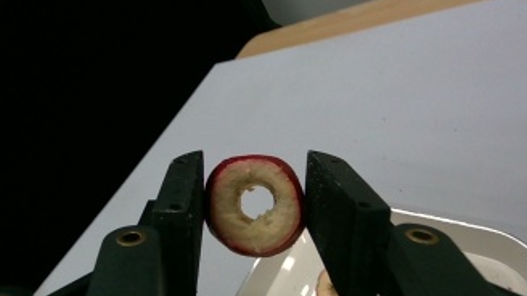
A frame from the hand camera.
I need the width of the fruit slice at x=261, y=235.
0.022m
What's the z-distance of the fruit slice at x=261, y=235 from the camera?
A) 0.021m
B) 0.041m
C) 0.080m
C)
